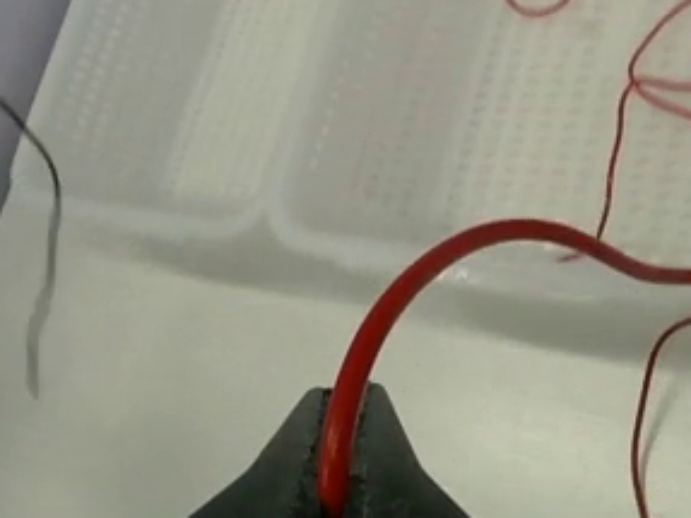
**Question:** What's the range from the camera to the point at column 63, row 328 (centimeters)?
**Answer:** Somewhere near 75.9 centimeters.

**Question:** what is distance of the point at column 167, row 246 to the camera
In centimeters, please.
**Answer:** Close to 71.6 centimeters.

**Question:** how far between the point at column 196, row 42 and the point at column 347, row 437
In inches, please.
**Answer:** Roughly 26.5 inches.

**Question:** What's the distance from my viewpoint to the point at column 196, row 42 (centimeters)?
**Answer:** The depth is 75.0 centimeters.

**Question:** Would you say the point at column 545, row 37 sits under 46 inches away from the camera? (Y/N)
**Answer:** Y

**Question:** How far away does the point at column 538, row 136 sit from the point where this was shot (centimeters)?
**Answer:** Somewhere near 53.9 centimeters.

